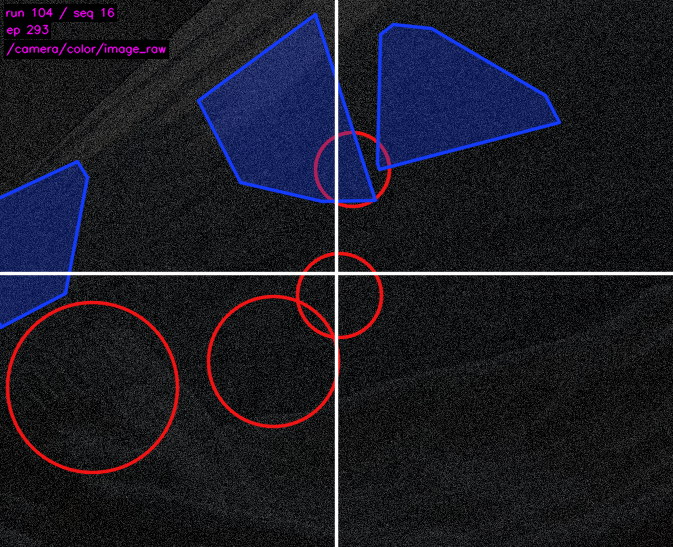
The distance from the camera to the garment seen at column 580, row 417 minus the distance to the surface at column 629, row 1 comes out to -19.1 cm.
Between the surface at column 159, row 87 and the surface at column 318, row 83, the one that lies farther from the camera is the surface at column 159, row 87.
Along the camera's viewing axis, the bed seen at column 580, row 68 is 34.9 cm out.
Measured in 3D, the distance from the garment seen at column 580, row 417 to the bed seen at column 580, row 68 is 22.0 cm.
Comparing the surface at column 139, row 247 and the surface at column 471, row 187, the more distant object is the surface at column 139, row 247.
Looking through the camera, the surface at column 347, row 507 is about 20.5 cm away.
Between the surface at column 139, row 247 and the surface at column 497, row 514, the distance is 40.3 cm.
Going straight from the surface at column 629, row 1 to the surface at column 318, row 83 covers 25.5 cm.
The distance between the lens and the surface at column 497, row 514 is 16.6 cm.
